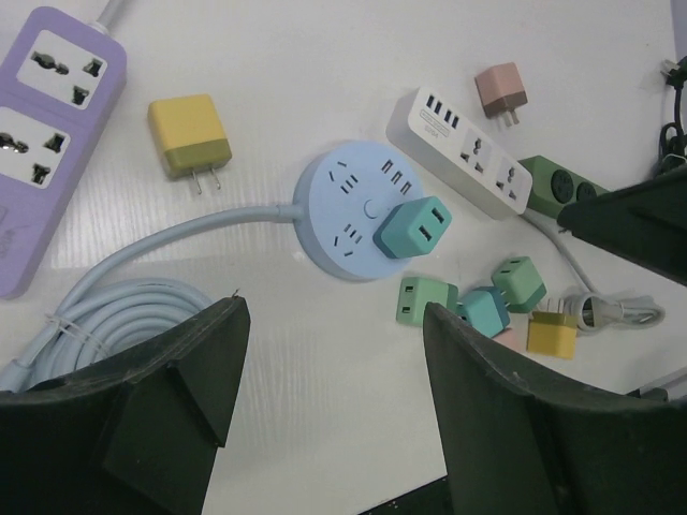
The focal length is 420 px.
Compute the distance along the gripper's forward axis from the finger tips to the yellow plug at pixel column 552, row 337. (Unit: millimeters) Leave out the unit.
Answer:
127
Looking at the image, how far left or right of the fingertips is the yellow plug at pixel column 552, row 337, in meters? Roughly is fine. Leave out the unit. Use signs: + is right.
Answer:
+0.21
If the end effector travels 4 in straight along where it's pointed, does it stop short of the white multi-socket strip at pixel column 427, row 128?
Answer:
Yes
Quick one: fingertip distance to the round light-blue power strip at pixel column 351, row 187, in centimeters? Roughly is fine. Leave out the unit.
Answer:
18
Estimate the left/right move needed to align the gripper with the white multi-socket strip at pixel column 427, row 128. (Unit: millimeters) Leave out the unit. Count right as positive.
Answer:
+69
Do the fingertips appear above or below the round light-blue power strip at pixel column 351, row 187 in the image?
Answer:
Below
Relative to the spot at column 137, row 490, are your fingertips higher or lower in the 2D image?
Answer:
Higher
